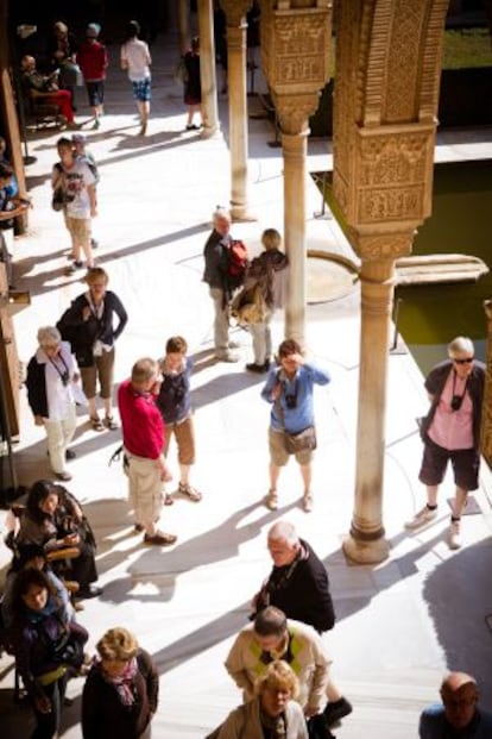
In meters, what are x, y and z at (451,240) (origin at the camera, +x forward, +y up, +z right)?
(12.67, 1.51, 2.42)

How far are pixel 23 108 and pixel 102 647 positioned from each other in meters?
10.7

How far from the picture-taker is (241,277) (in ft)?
27.3

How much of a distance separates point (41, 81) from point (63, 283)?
5584mm

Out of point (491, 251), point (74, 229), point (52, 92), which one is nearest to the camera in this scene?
point (74, 229)

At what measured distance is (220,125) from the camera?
593 inches

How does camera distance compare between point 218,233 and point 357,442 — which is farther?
point 218,233

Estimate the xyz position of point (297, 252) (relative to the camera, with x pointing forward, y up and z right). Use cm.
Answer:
(836, 91, 40)

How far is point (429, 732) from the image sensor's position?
170 inches

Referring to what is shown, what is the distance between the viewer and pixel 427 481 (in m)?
6.64

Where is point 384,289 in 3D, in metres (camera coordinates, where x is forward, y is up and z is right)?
(5.80, 0.43, 0.75)

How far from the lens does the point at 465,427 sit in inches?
249

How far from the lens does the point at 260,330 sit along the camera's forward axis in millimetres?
8320

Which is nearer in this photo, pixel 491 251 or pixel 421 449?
pixel 421 449

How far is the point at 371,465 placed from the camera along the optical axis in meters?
6.34

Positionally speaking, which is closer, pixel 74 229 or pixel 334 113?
pixel 334 113

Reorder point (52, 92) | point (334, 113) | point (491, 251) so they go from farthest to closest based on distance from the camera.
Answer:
1. point (52, 92)
2. point (491, 251)
3. point (334, 113)

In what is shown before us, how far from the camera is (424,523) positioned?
6.79 m

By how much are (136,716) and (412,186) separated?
291cm

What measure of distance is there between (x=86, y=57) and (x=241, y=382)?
7.70 metres

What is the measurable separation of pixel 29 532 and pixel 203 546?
4.69ft

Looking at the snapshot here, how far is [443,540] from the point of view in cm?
663

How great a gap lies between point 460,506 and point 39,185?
7949mm
